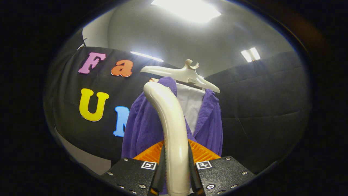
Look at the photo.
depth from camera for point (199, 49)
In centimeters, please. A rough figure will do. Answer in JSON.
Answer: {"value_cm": 190}
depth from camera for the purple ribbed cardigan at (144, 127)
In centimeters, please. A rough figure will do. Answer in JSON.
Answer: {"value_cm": 21}
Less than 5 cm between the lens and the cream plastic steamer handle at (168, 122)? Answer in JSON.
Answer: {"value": false}
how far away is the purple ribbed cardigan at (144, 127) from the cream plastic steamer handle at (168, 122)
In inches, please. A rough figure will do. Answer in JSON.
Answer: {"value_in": 5}
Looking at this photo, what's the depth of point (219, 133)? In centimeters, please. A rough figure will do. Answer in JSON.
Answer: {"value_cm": 33}
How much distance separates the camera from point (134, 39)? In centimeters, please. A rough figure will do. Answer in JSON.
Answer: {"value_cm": 143}
